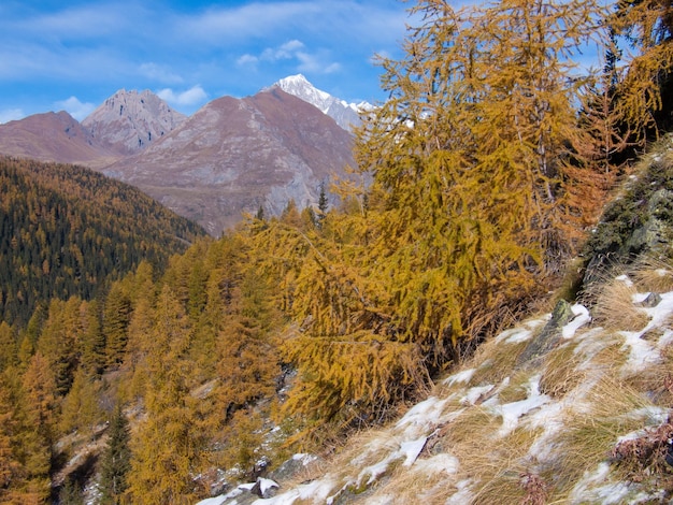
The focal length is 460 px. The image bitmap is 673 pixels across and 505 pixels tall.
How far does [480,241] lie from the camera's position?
566 centimetres

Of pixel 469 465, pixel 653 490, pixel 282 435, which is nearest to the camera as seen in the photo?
pixel 653 490

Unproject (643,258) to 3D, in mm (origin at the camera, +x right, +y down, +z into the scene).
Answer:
(3198, 62, 4762)

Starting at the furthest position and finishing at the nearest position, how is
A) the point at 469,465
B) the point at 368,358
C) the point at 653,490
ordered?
the point at 368,358 → the point at 469,465 → the point at 653,490

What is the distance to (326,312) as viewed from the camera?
693cm

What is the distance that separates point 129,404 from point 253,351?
32.9 meters

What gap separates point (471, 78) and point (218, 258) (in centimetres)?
5833

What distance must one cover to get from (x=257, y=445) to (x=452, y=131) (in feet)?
63.3

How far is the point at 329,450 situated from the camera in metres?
6.68

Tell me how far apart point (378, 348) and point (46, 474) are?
157 feet

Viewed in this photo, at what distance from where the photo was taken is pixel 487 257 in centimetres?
567

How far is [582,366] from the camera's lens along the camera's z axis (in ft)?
11.8

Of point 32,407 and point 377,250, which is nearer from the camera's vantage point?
point 377,250

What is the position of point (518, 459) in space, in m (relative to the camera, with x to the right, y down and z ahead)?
(1.21, 1.37, 3.03)

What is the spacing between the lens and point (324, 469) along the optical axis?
5738mm

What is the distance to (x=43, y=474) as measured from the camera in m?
40.8

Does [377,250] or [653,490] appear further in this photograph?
[377,250]

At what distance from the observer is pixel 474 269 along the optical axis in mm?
6066

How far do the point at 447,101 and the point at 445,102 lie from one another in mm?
69

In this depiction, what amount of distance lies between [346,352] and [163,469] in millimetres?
16734

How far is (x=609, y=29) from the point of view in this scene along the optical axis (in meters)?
8.69

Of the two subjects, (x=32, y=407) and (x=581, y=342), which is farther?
(x=32, y=407)

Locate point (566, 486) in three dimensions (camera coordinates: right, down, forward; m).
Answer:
(1.30, 1.33, 2.59)
